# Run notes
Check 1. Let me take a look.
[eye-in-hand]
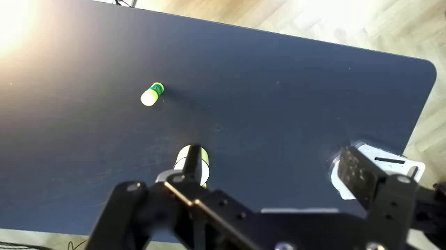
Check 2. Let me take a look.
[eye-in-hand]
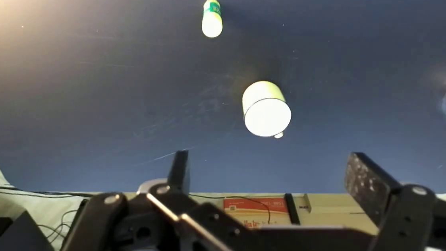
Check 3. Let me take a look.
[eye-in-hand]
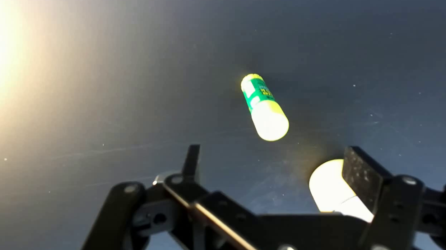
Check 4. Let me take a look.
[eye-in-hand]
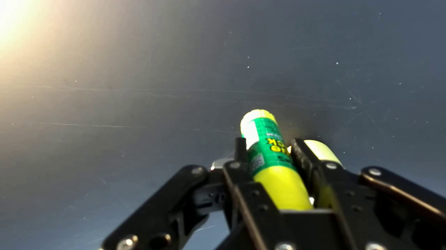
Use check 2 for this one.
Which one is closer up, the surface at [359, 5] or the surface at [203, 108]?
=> surface at [359, 5]
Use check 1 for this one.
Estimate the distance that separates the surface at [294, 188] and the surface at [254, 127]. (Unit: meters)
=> 0.25
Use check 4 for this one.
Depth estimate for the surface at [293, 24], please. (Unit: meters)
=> 0.33
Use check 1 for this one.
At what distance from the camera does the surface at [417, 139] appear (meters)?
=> 1.96
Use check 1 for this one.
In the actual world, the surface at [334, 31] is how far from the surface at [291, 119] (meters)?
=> 1.24
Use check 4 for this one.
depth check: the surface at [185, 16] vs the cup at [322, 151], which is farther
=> cup at [322, 151]
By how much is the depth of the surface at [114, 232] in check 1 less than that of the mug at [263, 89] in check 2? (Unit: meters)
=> 0.52
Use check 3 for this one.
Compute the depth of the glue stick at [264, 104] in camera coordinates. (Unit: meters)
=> 0.27
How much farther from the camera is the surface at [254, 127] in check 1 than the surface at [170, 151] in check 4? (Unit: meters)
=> 0.31
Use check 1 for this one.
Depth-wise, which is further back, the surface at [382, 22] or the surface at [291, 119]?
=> surface at [382, 22]
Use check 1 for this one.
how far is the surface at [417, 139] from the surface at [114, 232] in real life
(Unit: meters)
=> 2.41
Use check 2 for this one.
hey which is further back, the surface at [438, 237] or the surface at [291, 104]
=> surface at [291, 104]
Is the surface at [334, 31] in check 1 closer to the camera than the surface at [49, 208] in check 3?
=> no
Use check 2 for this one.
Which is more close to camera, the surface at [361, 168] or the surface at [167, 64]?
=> surface at [361, 168]
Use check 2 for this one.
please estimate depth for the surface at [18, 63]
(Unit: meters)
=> 0.60
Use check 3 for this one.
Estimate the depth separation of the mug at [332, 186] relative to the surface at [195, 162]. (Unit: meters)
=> 0.25
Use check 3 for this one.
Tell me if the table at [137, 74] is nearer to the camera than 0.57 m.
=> yes
